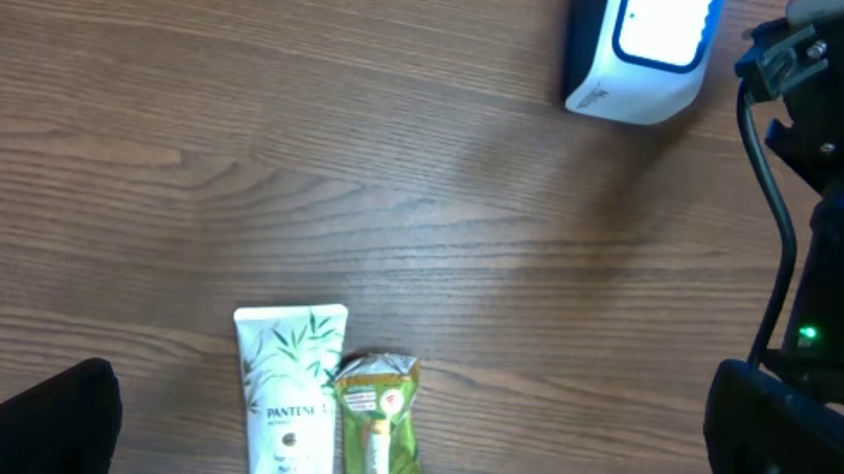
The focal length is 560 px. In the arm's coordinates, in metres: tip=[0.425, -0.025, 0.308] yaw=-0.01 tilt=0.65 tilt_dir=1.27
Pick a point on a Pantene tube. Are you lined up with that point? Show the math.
Pantene tube: at (291, 337)
Spot straight below the gripper: (310, 309)
Gap right in the picture: about -0.012 m
Gap up in the picture: about -0.018 m
Picture right, in the arm's axes = (cos(yaw), sin(yaw)) = (cos(-0.01), sin(-0.01)) = (1.000, -0.010)
Picture up, in the arm's axes = (-sin(yaw), cos(yaw)) = (0.010, 1.000)
Move = gap right * picture right + gap up * picture up = -0.012 * (1.000, -0.010) + (-0.018) * (0.010, 1.000) = (-0.012, -0.018) m
Goal = tip + move = (0.425, -0.025) + (-0.012, -0.018) = (0.413, -0.043) m
Distance to move = sqrt((-0.012)^2 + (-0.018)^2) = 0.022 m
Lined up (within 0.02 m)? 0.022 >= 0.02, so no
